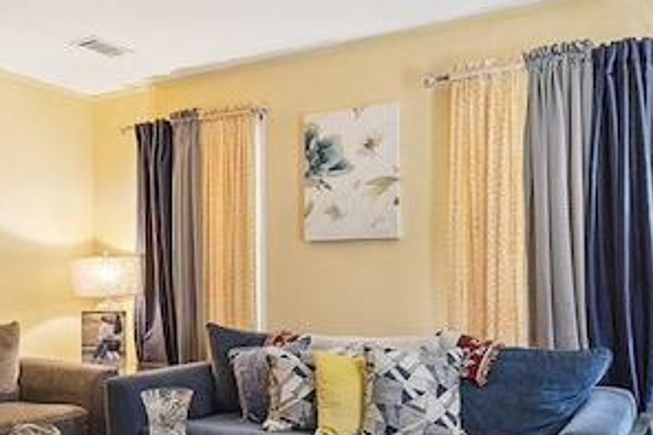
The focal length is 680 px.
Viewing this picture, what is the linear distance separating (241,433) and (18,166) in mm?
2439

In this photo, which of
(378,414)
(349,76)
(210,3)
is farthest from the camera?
(349,76)

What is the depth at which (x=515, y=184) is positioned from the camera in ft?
10.7

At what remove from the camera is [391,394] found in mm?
2698

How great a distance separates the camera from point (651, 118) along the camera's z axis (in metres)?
3.01

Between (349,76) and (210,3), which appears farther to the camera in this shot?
(349,76)

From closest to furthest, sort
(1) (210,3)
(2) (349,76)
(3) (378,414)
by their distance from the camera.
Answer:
(3) (378,414), (1) (210,3), (2) (349,76)

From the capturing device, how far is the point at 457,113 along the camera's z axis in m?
3.44

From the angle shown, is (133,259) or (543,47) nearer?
(543,47)

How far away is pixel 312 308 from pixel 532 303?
48.5 inches

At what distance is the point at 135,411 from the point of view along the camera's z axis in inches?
118

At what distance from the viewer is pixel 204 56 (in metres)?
4.00

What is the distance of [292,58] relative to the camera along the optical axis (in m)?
4.00

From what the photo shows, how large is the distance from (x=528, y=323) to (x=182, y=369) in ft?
5.53

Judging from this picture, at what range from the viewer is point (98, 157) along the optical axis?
4689 millimetres

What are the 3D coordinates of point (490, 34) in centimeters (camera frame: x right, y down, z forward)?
(78, -86, 347)

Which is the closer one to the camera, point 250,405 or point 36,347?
point 250,405

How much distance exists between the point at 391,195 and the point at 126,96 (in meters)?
2.09

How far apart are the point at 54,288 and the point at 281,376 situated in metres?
2.14

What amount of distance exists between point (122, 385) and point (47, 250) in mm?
1667

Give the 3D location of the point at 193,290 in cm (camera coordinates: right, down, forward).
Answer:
(-83, 46, 409)

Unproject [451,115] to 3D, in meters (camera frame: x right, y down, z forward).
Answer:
(0.60, -0.48, 3.47)

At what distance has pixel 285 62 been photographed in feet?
13.2
